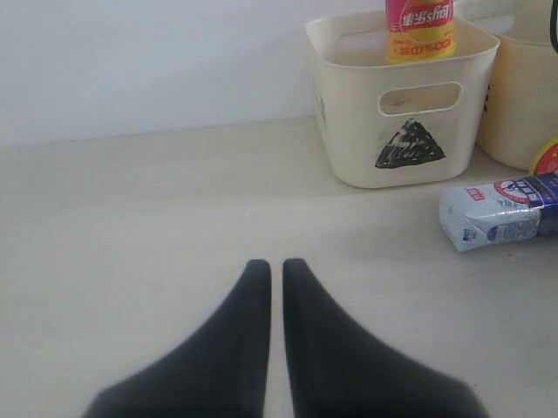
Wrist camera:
Question: pointing line of jaws within 2 inches of the triangle bin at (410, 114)
Answer: no

Question: How far the fingers are from the carton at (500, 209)?
Answer: 11.6 inches in a straight line.

Question: how far do I still have to push forward to be even with the triangle bin
Answer: It's 12.6 inches.

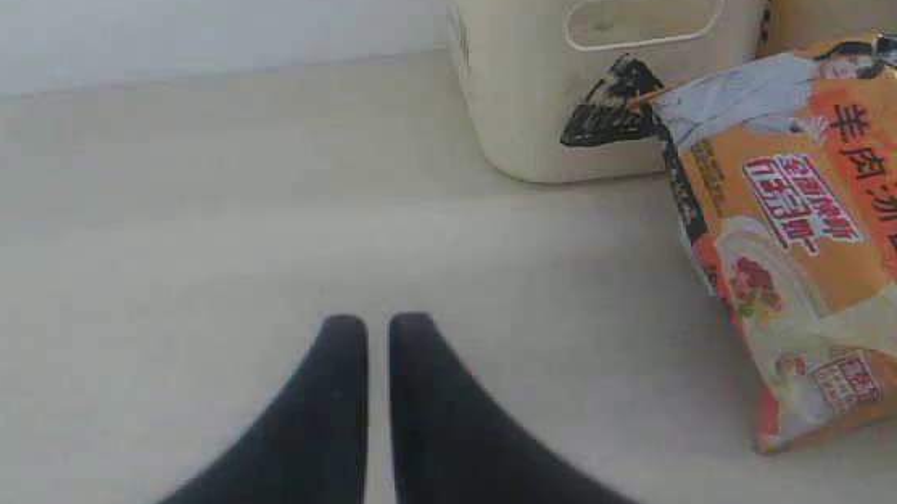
Question: How far the fingers are from the orange bag at (801, 253)?
Answer: 8.8 inches in a straight line.

